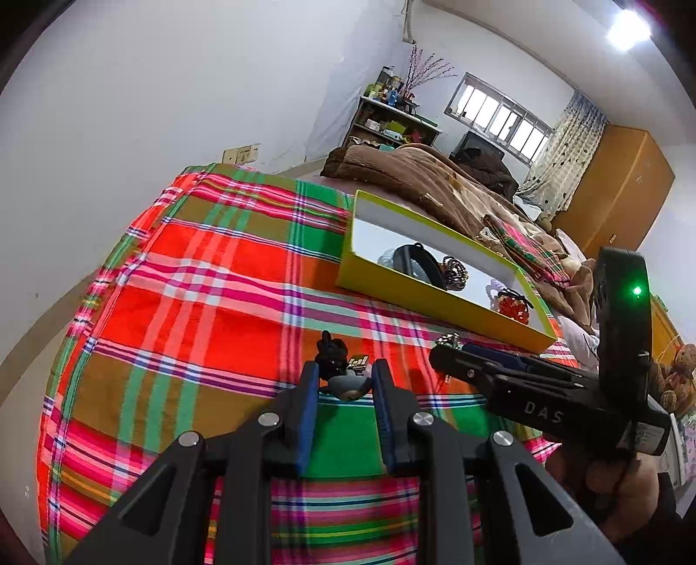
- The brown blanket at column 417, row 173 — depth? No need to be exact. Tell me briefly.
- Its depth is about 53 cm.
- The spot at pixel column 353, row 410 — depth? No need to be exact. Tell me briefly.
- Its depth is about 15 cm.
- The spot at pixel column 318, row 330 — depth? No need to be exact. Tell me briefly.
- Its depth is about 18 cm.
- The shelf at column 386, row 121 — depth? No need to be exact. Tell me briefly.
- Its depth is about 197 cm.
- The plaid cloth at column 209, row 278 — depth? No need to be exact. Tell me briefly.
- Its depth is about 17 cm.
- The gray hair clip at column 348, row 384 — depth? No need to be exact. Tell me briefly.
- Its depth is about 12 cm.
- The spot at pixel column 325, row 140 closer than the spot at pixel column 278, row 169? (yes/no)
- no
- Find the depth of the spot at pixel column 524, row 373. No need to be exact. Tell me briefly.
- Approximately 13 cm.
